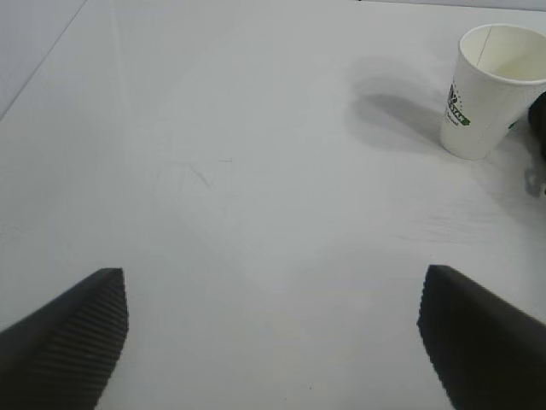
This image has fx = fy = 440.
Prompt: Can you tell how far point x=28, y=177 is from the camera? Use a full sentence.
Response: The distance between the lens and point x=28, y=177 is 18.5 in.

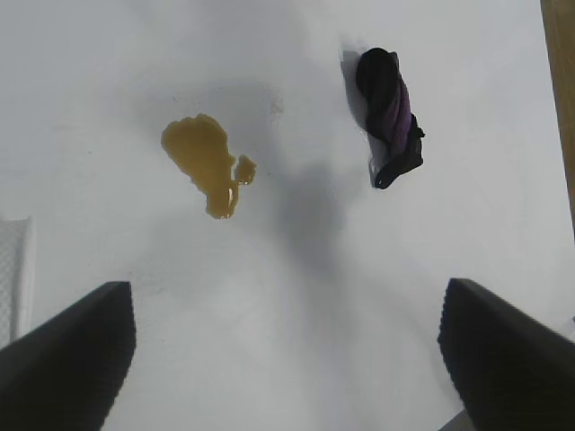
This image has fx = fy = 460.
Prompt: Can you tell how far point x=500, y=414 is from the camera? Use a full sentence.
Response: The distance between the lens and point x=500, y=414 is 3.8 in.

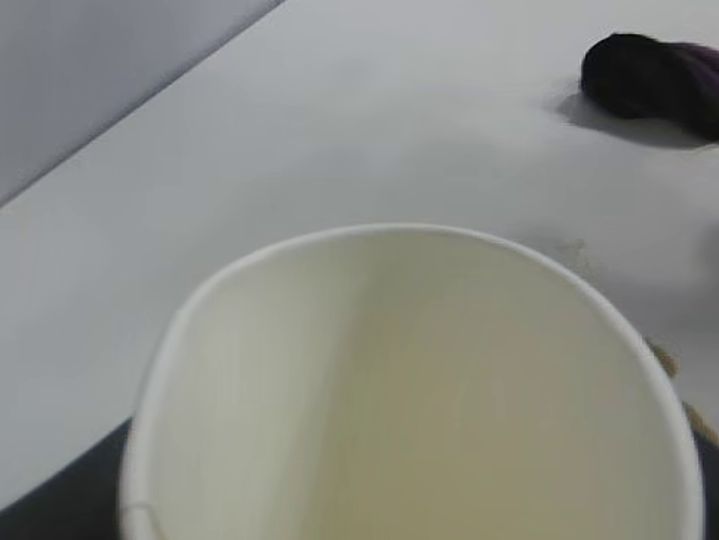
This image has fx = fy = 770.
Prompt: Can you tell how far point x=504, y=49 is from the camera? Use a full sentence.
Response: The distance between the lens and point x=504, y=49 is 16.2 in.

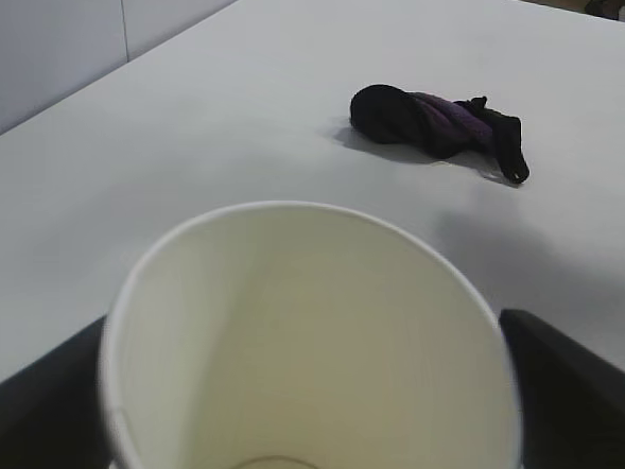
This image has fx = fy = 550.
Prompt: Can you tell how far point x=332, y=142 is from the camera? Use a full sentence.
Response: The distance between the lens and point x=332, y=142 is 14.7 in.

